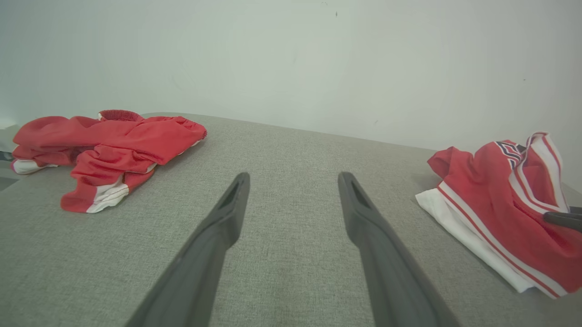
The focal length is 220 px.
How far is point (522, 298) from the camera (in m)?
0.208
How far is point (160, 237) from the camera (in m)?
0.207
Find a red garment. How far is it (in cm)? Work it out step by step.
Position in the image: (500, 187)
Opposite edges: (490, 143), (527, 280)
Size in the image = √((527 - 490)² + (280 - 143)²) = 142 px
True size ≈ 15.9 cm
Distance = focal length × true size / size in the image = 220 × 15.9 / 142 = 24.6 cm
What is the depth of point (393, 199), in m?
0.297
